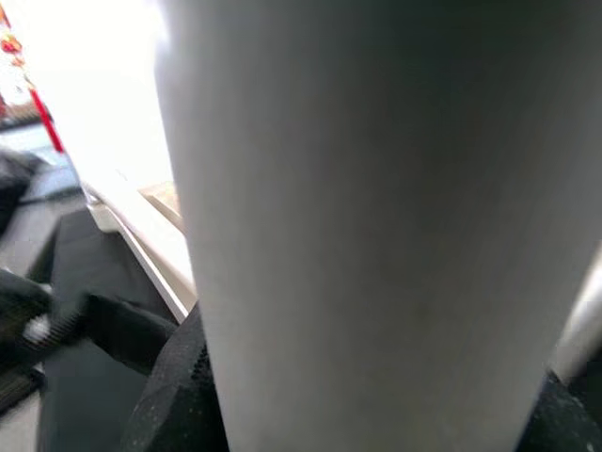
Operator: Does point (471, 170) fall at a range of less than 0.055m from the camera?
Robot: yes
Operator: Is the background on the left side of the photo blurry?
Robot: Yes, the background on the left is blurry.
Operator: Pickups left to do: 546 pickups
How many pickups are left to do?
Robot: There are 546 pickups left to do.
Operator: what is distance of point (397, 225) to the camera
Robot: roughly 0.045m
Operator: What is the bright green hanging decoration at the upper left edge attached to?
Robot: The hanging decoration is red, not green.
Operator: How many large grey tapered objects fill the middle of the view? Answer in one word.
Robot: One
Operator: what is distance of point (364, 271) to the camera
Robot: roughly 0.048m
